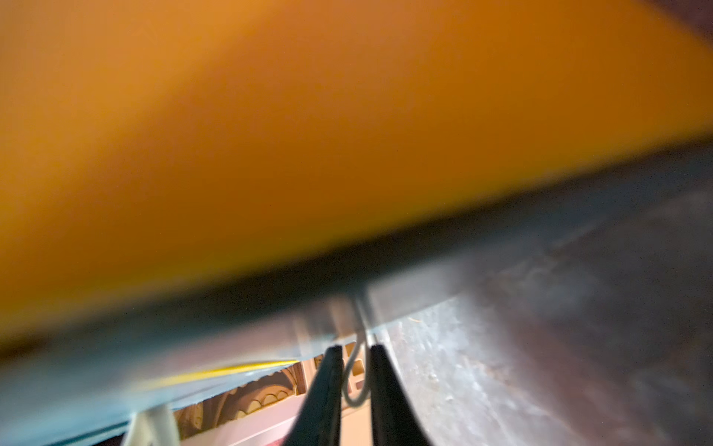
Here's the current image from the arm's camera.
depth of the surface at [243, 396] Around 30.3 centimetres
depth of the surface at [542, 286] Around 6.1 centimetres
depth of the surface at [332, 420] Around 6.6 centimetres
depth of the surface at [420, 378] Around 17.2 centimetres
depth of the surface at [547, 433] Around 7.1 centimetres
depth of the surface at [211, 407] Around 29.9 centimetres
